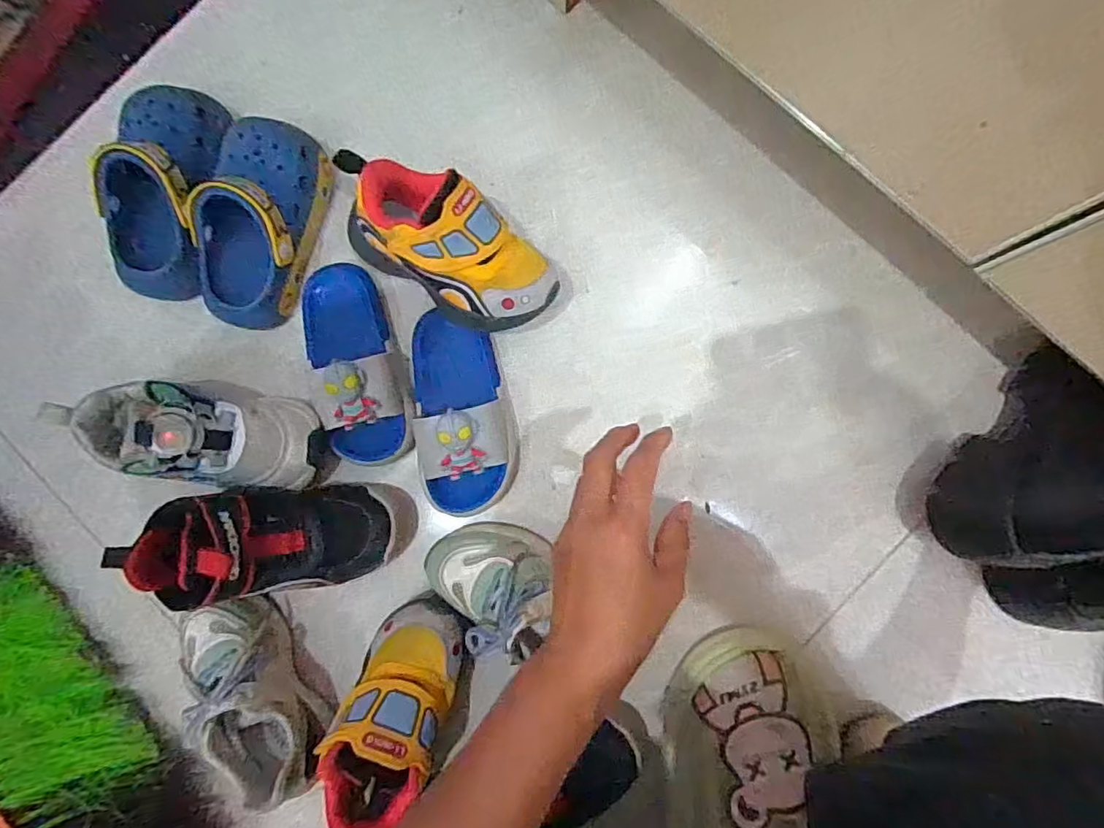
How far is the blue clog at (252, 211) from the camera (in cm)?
46.2
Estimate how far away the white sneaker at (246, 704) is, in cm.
44.1
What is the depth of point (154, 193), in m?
0.430
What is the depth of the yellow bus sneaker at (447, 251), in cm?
44.8
